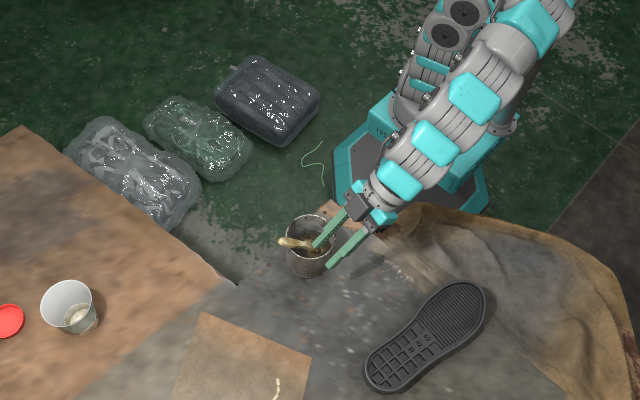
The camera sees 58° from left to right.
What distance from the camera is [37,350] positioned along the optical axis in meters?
1.000

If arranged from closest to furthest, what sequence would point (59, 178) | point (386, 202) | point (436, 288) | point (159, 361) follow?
point (386, 202) < point (159, 361) < point (436, 288) < point (59, 178)

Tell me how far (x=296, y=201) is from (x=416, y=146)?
102.7cm

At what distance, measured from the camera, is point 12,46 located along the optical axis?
2.076m

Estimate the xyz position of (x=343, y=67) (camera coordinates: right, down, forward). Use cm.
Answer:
(8.6, -48.5, 211.1)

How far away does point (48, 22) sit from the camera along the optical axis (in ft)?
7.033

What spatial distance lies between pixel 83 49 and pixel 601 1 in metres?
2.050

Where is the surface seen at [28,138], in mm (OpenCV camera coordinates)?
(-616, -130, 1217)

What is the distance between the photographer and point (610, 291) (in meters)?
1.177

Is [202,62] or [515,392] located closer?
[515,392]

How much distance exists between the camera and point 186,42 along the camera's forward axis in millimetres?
2131

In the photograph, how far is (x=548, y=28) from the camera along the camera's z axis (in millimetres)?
818

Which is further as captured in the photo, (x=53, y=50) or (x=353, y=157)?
(x=53, y=50)

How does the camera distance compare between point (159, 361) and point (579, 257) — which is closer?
point (159, 361)

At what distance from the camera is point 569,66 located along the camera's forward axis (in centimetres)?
217.4

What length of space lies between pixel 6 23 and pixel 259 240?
1304mm

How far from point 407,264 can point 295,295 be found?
0.226m

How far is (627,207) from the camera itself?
1.874m

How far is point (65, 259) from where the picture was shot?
1086 millimetres

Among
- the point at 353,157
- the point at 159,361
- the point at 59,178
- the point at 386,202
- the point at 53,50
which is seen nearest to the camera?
the point at 386,202

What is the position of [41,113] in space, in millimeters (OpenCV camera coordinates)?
(-936, -291, 1936)

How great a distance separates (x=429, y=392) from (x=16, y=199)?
2.862ft

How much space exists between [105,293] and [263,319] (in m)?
0.295
